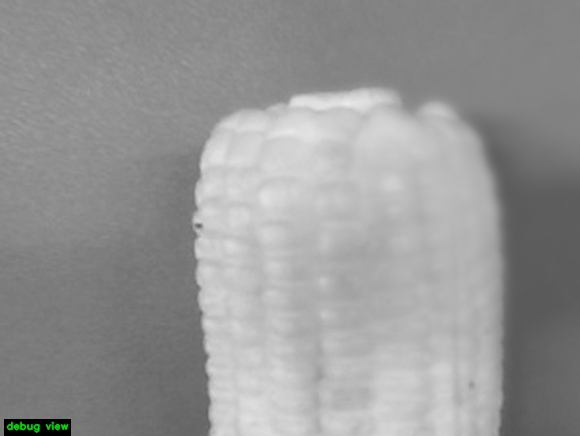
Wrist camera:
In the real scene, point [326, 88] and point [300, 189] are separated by fifty millimetres, point to point.
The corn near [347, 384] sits one hundred eleven millimetres from the camera.
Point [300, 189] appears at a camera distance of one hundred nine millimetres.
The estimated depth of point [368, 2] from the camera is one hundred fifty-one millimetres.
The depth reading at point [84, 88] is one hundred sixty-three millimetres.
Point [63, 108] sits one hundred sixty-four millimetres from the camera.
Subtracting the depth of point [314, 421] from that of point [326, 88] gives forty-two millimetres.
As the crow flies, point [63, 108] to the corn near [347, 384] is eighty-nine millimetres.
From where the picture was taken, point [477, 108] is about one hundred forty-nine millimetres away.
